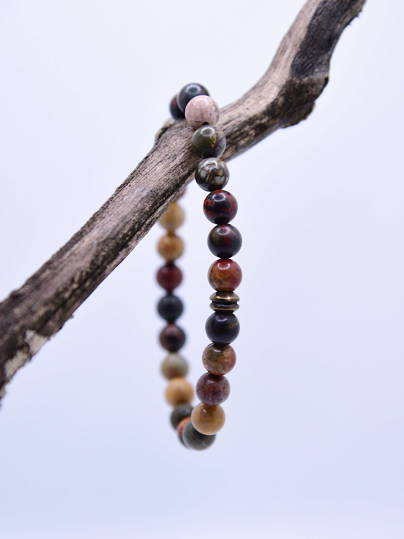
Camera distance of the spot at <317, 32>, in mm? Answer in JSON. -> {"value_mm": 180}
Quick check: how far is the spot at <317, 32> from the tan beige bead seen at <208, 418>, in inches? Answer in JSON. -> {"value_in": 3.9}
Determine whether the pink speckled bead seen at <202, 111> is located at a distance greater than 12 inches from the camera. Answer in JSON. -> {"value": false}
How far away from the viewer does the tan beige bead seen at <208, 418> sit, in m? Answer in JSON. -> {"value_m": 0.174}
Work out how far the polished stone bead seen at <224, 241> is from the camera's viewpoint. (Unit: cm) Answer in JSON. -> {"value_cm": 16.3}
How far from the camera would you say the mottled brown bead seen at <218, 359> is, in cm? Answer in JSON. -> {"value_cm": 16.6}
